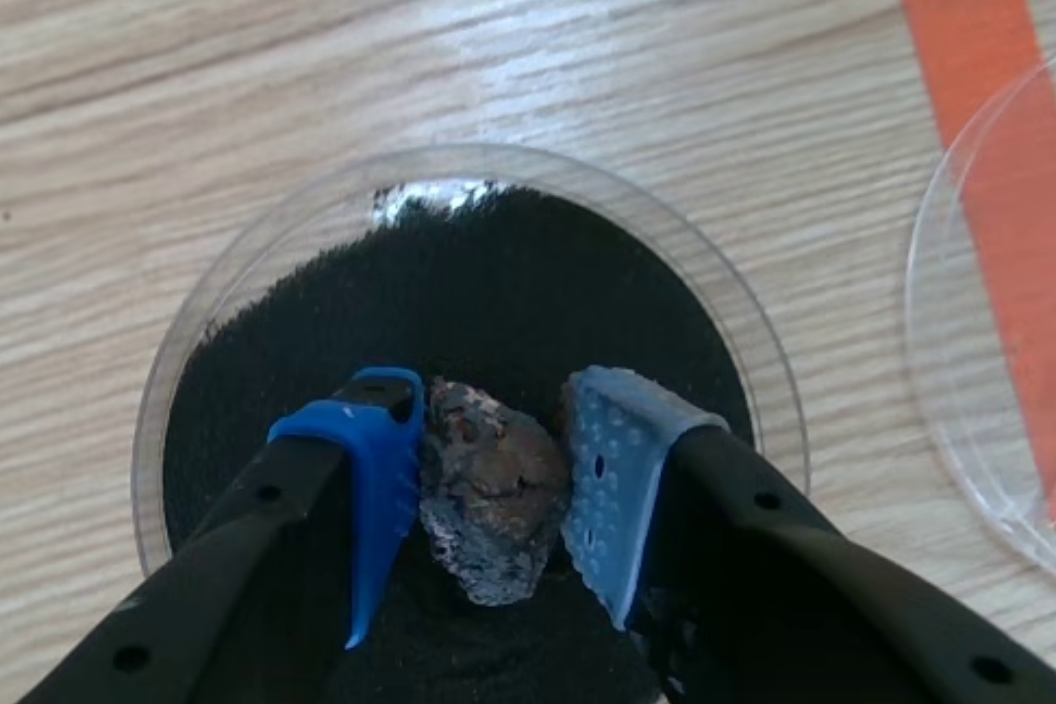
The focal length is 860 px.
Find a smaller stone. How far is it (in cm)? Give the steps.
Pixel: (492, 505)
Endpoints: (423, 490), (568, 496)
Size in the image = sqrt((568 - 423)**2 + (496 - 490)**2) = 145 px
True size ~ 2.5 cm
Depth = focal length * true size / size in the image = 860 * 2.5 / 145 = 14.8 cm
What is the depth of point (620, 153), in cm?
13.0
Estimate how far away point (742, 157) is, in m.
0.132
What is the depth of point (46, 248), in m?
0.123
